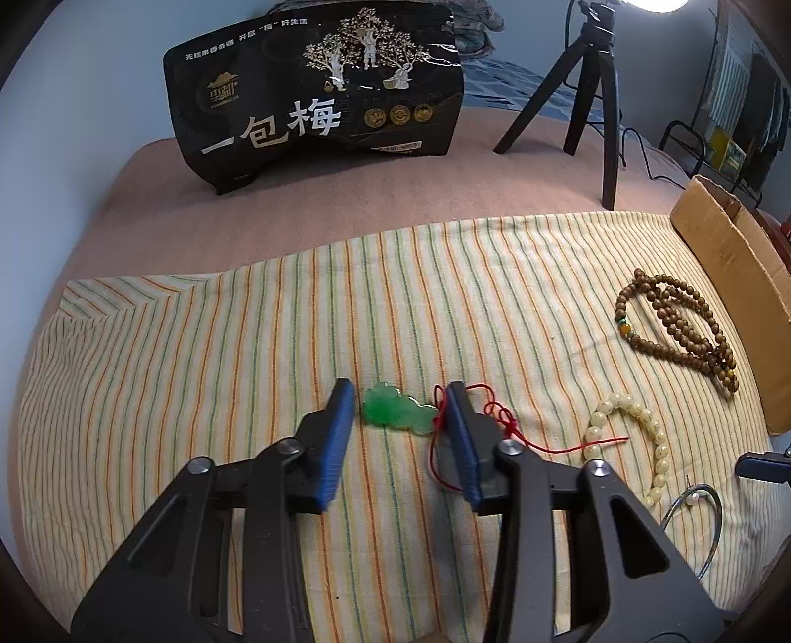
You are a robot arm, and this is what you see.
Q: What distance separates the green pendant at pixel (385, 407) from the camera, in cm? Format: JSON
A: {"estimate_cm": 11.3}
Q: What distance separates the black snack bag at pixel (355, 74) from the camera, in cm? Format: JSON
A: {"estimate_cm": 17.3}
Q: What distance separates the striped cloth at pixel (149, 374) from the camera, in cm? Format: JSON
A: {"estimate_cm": 11.3}
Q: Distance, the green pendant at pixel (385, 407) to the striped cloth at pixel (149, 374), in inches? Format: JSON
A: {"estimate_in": 4.7}
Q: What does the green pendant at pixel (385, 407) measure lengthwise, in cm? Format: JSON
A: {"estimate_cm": 2.8}
